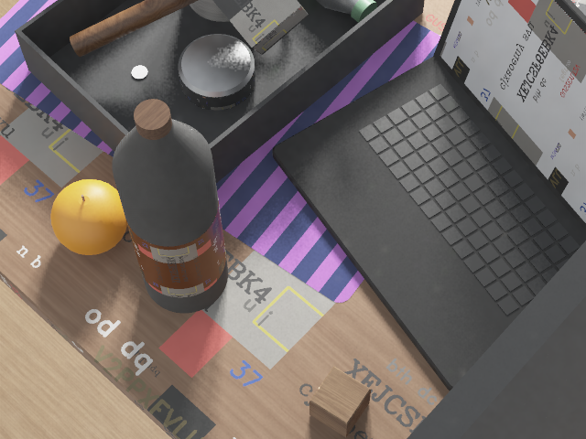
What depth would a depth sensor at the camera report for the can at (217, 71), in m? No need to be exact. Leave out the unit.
1.4
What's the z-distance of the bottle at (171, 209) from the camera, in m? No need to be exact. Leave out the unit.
1.1
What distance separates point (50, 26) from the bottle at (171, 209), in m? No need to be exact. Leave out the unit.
0.4
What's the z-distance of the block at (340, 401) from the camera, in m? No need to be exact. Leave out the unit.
1.2
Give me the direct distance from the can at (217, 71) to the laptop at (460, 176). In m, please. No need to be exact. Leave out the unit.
0.3
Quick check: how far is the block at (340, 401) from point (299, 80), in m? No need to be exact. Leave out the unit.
0.4
